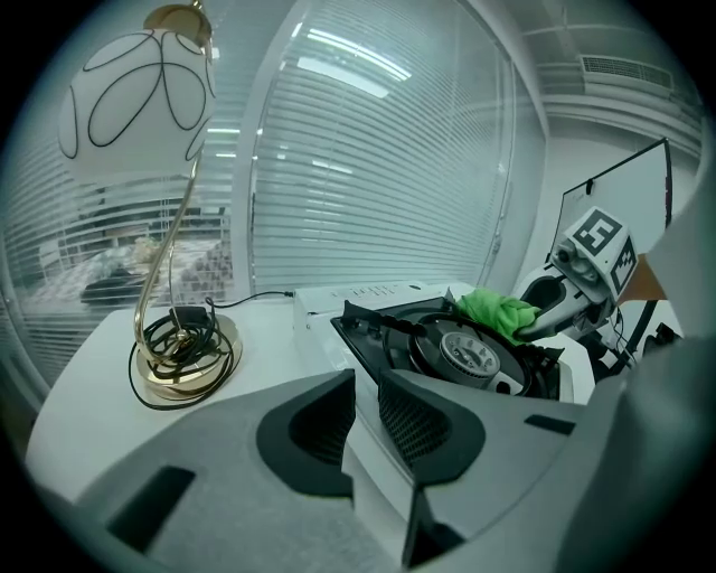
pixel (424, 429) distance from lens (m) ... 0.061
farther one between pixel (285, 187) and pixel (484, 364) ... pixel (285, 187)
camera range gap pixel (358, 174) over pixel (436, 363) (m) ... 0.229
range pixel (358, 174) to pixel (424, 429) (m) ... 0.456
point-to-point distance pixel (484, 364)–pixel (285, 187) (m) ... 0.441
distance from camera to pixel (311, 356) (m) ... 0.169
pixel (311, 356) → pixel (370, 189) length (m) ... 0.402
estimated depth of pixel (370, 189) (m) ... 0.398
